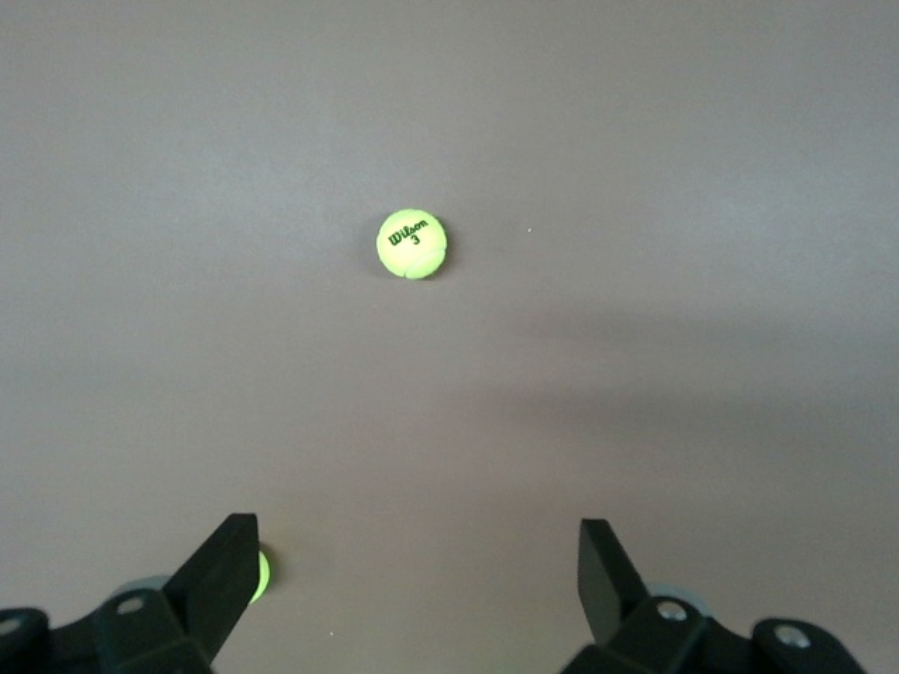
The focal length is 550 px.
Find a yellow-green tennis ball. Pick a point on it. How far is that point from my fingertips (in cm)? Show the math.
Where the fingertips would meet: pixel (419, 548), depth ≈ 16.4 cm
Yellow-green tennis ball: pixel (410, 238), depth ≈ 51.6 cm
Ahead = object depth − fingertip depth = 51.6 − 16.4 = 35.2 cm
Right of the fingertips ≈ -3.0 cm
Down from the fingertips ≈ -16.2 cm
Straight-line distance = √(ahead² + right² + down²) = √(35.2² + (-3.0)² + (-16.2)²) = 38.9 cm
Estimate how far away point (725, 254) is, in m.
0.573
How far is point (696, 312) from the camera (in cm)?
58.4
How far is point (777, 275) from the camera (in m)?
0.576
